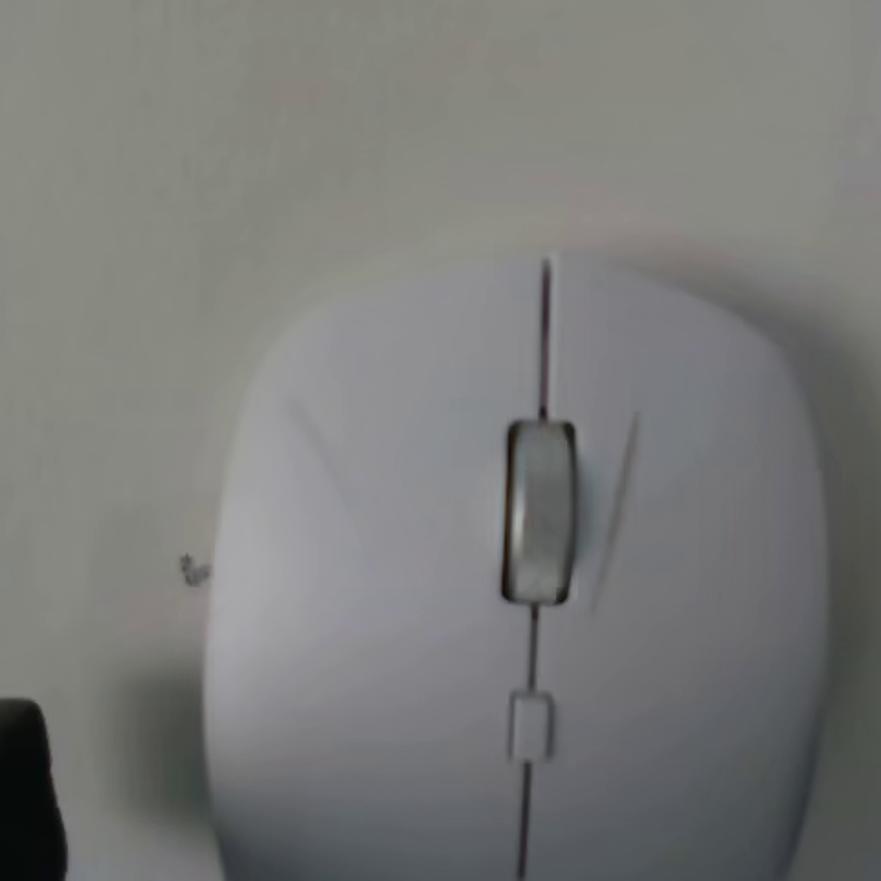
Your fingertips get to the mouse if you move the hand 2 mm to the right, 14 mm up and 5 mm back.
